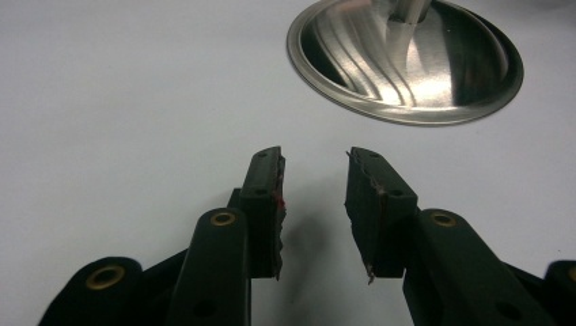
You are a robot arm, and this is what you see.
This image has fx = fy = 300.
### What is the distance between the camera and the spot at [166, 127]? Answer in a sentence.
The spot at [166, 127] lies at roughly 152 millimetres from the camera.

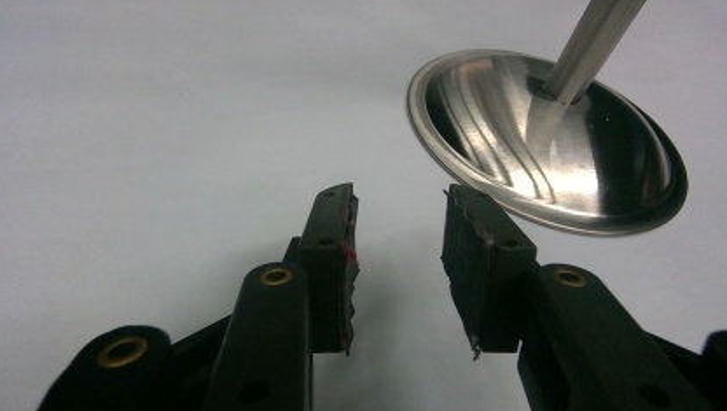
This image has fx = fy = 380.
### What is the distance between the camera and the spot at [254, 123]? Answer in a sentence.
The spot at [254, 123] lies at roughly 174 millimetres from the camera.

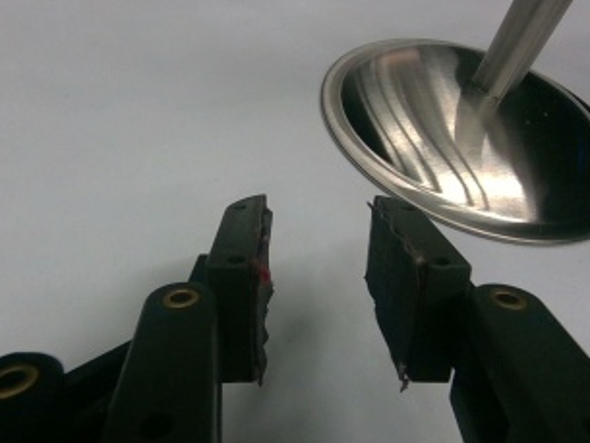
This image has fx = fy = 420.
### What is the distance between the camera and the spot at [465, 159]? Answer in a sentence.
The spot at [465, 159] lies at roughly 176 millimetres from the camera.

